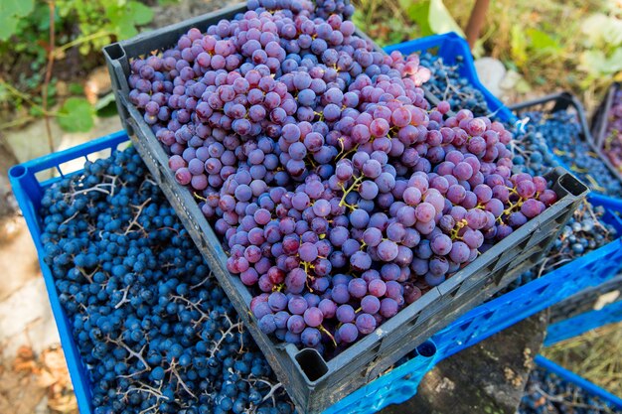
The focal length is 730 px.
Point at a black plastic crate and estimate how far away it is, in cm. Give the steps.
Location: (390, 335)
Opposite edges: (116, 100), (454, 319)
Size in pixels = √((454 - 116)² + (319 - 100)²) = 403 px
Actual size ≈ 40.0 cm
Depth = focal length · actual size / size in pixels = 730 · 40.0 / 403 = 72.5 cm
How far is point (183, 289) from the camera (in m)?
0.80
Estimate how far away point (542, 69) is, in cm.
145.8
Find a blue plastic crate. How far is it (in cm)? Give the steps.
Location: (449, 57)
Opposite edges: (421, 38), (516, 118)
Size in pixels = √((516 - 421)² + (118 - 38)²) = 124 px
Actual size ≈ 17.4 cm
Depth = focal length · actual size / size in pixels = 730 · 17.4 / 124 = 102.4 cm
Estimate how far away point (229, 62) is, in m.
0.77
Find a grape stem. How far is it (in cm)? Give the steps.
Location: (180, 378)
Opposite edges: (171, 361), (194, 398)
Size in pixels = √((194 - 171)² + (398 - 361)²) = 44 px
Actual size ≈ 4.5 cm
Depth = focal length · actual size / size in pixels = 730 · 4.5 / 44 = 74.7 cm
